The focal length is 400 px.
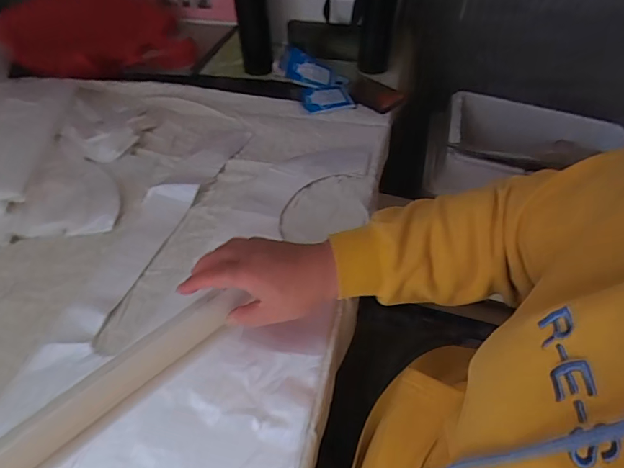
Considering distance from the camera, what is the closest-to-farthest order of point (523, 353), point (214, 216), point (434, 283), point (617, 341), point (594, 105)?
point (617, 341)
point (523, 353)
point (434, 283)
point (214, 216)
point (594, 105)

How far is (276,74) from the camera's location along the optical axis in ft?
2.536

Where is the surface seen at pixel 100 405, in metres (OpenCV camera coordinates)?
(-0.201, 0.162, 0.384)

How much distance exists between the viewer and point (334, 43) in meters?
0.806

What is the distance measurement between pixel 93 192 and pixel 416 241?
0.468m

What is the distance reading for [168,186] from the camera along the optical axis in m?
0.576

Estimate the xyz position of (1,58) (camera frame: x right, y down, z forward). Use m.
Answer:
(-0.560, -0.317, 0.731)

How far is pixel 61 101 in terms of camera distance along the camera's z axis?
2.250 feet

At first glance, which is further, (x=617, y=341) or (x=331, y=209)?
(x=331, y=209)

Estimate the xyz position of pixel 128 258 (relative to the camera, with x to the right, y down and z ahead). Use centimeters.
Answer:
(-23.5, 3.2, 51.8)

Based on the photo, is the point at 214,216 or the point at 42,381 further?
the point at 214,216

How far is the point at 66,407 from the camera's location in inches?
14.68

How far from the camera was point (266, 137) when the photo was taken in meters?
0.672

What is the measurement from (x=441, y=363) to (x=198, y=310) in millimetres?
285

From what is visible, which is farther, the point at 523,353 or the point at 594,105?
the point at 594,105

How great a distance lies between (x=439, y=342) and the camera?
539mm

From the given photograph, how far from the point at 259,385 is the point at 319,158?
35.9 centimetres

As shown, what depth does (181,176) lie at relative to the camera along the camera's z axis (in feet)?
2.016

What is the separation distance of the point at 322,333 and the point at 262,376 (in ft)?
0.258

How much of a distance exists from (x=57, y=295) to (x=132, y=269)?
0.090 meters

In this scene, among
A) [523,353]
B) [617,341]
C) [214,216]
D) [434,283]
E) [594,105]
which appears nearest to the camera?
[617,341]

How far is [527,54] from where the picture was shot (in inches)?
36.54

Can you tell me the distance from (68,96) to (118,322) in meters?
0.455
